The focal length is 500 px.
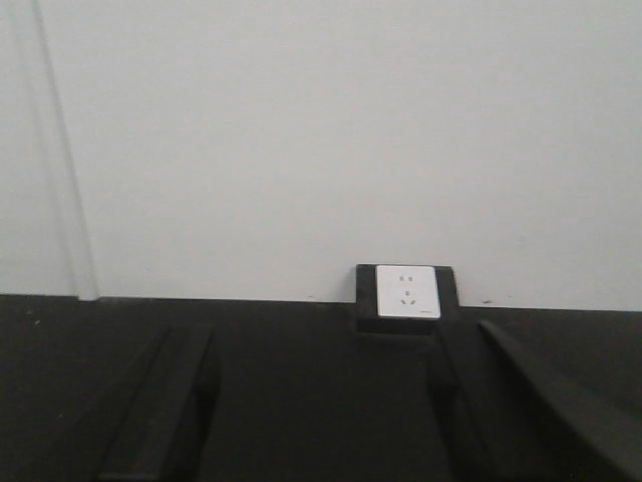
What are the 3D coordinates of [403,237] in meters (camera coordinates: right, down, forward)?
(0.125, 0.020, 0.749)

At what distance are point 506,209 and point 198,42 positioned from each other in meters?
0.49

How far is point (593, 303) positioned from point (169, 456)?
2.703 ft

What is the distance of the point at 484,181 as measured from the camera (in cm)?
71.3

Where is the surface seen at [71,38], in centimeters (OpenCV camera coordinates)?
(-34.2, -25.5, 68.2)

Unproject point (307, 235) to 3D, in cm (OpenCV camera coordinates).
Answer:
(-2.1, 1.7, 75.8)

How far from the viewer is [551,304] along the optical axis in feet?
2.53

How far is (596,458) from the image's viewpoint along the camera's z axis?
2.53 inches

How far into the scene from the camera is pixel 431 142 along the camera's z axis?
2.295ft

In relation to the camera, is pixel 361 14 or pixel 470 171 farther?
pixel 470 171

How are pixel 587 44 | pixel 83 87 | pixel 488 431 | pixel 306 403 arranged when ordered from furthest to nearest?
pixel 83 87 → pixel 587 44 → pixel 306 403 → pixel 488 431

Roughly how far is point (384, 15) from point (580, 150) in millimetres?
327

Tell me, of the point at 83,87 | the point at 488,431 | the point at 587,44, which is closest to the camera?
the point at 488,431

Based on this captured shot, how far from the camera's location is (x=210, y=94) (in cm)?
69.6

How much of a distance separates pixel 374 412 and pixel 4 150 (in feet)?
2.12

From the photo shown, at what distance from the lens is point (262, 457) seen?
49.4 centimetres

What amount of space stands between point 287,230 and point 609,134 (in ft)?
1.55

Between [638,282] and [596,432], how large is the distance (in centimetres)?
81.1

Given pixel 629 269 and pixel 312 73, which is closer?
pixel 312 73

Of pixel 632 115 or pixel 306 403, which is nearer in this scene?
pixel 306 403

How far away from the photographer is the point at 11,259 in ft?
2.63

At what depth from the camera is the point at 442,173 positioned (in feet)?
2.34

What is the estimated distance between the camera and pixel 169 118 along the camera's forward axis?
2.331 feet
